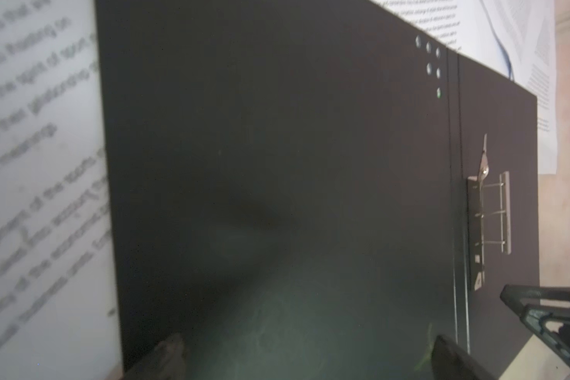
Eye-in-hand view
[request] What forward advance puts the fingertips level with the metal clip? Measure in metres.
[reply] 0.16
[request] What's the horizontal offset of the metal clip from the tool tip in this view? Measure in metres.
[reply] right by 0.16
